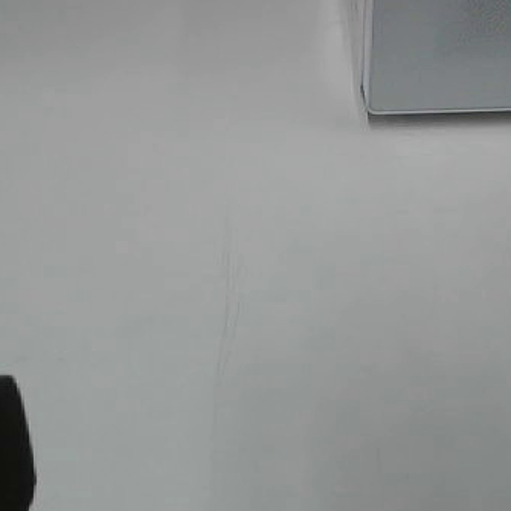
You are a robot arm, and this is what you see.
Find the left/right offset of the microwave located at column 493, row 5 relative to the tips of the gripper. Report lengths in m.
right 0.108 meters
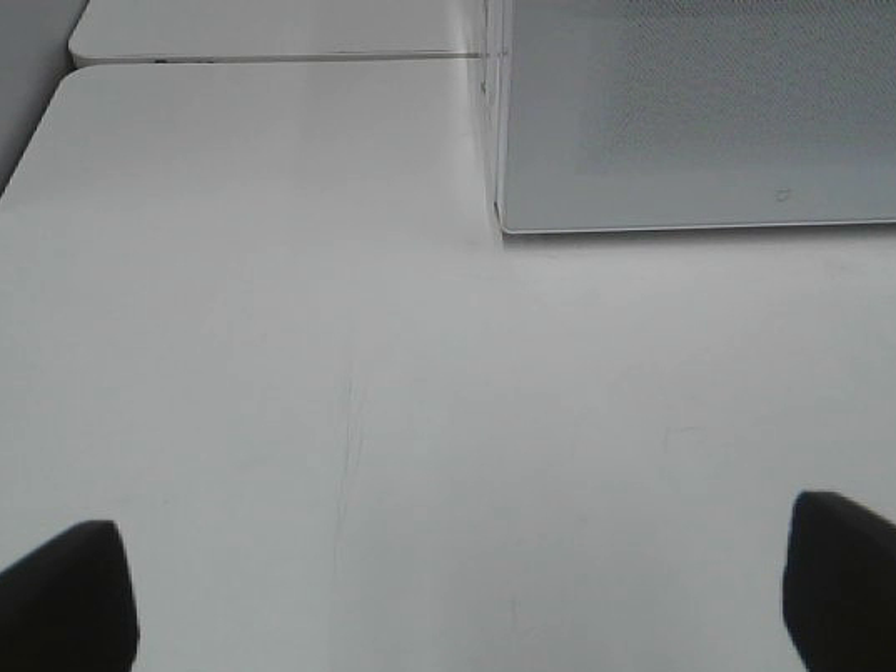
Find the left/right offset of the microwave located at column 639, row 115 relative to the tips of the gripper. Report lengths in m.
right 0.108 meters
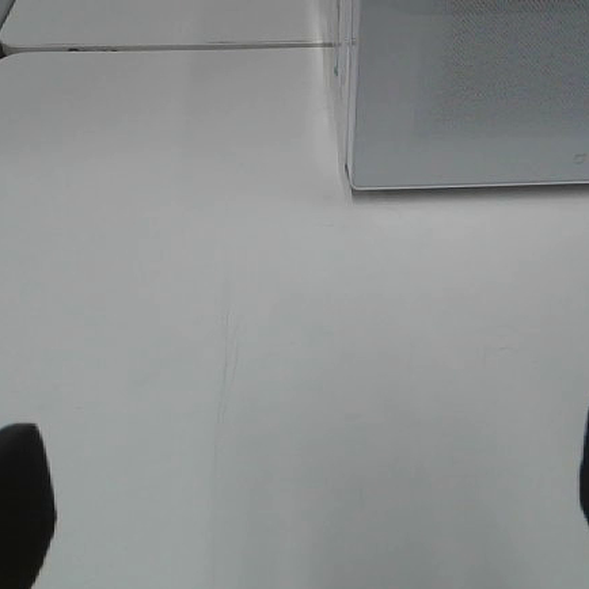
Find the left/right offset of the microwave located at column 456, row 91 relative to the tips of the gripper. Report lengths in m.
right 0.103 meters
